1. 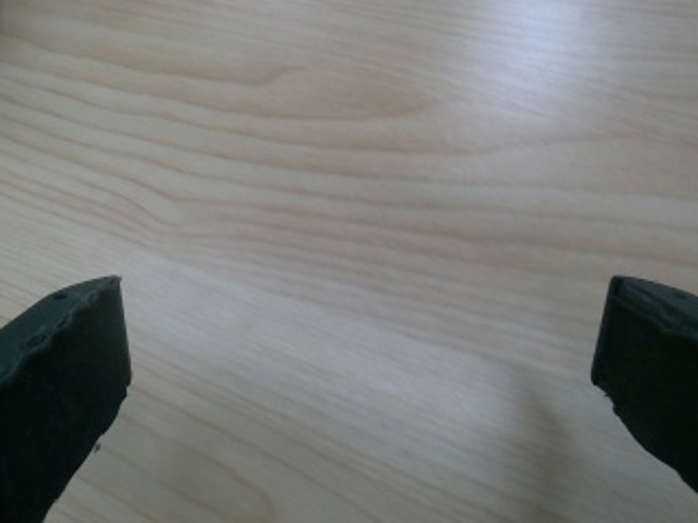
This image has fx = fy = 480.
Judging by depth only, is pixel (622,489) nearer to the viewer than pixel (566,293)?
yes
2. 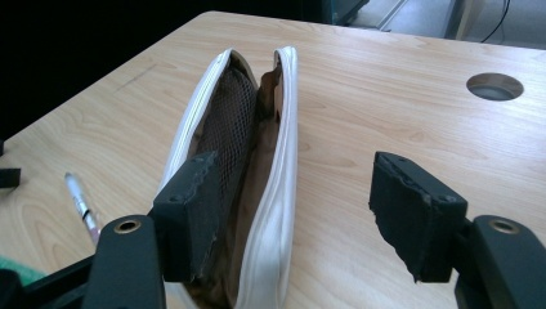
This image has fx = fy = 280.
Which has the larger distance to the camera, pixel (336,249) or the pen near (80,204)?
the pen near (80,204)
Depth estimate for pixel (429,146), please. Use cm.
26.4 cm
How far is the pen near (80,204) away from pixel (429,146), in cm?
35.6 cm
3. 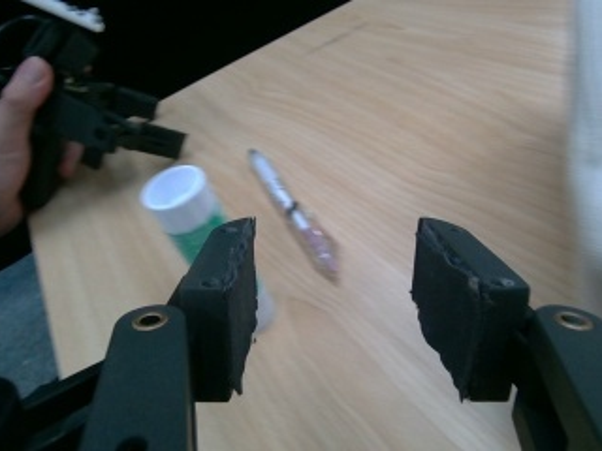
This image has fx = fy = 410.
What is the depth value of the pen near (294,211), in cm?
26.1 cm
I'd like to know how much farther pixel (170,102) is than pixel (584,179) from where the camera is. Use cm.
33.1 cm
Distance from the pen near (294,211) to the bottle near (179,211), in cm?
11.7 cm
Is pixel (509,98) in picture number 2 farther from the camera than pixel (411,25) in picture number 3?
no
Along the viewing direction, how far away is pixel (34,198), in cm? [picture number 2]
32.4 cm
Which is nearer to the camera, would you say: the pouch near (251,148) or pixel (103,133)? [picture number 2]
the pouch near (251,148)
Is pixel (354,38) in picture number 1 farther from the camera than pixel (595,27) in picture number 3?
yes
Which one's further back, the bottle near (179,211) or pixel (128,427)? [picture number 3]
the bottle near (179,211)
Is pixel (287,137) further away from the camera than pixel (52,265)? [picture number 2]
no
